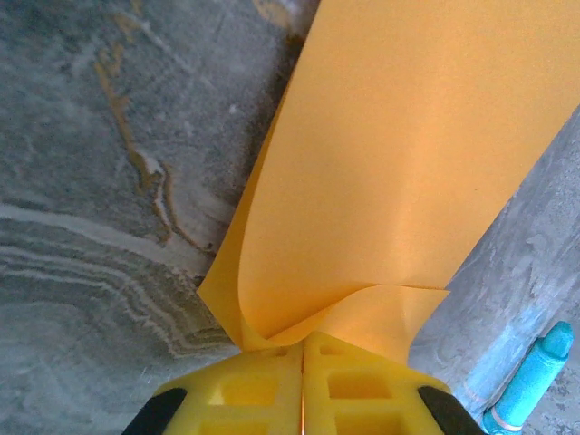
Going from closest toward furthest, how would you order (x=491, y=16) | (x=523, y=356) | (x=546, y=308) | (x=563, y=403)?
(x=491, y=16) < (x=546, y=308) < (x=523, y=356) < (x=563, y=403)

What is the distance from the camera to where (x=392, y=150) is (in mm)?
73

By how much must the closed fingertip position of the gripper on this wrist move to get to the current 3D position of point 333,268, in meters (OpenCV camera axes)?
(0.008, -0.023, -0.010)

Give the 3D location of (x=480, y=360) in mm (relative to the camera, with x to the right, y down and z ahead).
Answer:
(141, 107, 266)

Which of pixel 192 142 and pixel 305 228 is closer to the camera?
pixel 192 142

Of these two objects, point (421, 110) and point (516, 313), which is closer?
point (421, 110)

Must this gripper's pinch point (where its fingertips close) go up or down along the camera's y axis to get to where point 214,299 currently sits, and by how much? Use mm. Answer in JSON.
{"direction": "up", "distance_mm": 20}

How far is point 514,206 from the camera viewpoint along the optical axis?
133 millimetres

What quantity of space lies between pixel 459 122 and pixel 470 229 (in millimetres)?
49

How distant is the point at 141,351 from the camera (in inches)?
2.45

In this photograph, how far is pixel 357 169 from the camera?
0.070m

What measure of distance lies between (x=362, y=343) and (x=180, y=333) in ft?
0.219

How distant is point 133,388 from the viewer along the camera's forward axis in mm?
66

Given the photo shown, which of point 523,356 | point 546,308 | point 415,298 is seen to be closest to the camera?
point 415,298

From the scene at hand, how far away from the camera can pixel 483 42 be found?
0.236ft

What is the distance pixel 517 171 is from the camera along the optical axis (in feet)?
0.379

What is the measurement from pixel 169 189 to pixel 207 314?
2.8 centimetres

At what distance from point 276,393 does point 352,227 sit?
0.037m

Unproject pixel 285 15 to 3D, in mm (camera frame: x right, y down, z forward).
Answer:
(-1, -26, 46)

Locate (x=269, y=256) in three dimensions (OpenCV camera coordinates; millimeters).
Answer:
(-5, 7, 68)

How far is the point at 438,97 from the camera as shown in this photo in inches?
2.87

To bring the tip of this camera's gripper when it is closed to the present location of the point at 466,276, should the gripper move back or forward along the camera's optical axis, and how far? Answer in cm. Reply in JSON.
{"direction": "forward", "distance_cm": 5.0}

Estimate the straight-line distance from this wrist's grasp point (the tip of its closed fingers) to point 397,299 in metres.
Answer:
0.037

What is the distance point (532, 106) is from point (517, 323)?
0.770ft

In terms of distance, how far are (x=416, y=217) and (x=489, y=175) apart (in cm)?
3.2

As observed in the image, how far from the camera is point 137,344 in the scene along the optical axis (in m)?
0.061

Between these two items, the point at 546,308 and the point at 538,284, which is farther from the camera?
the point at 546,308
